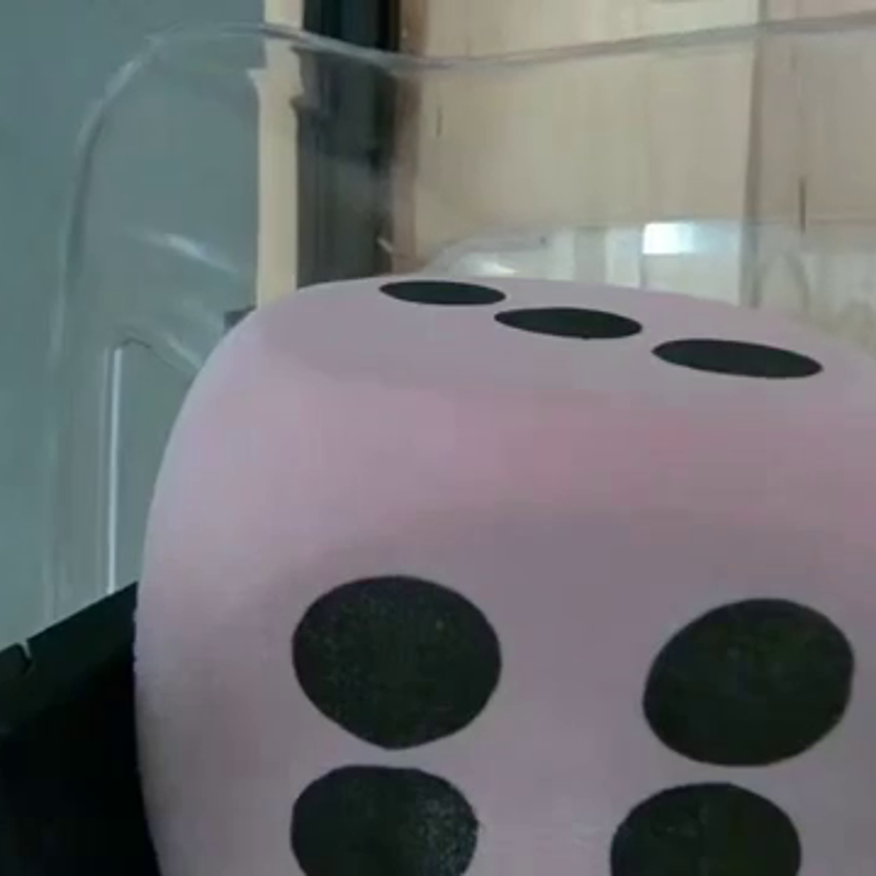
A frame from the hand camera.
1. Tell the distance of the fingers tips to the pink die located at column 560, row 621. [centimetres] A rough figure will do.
5
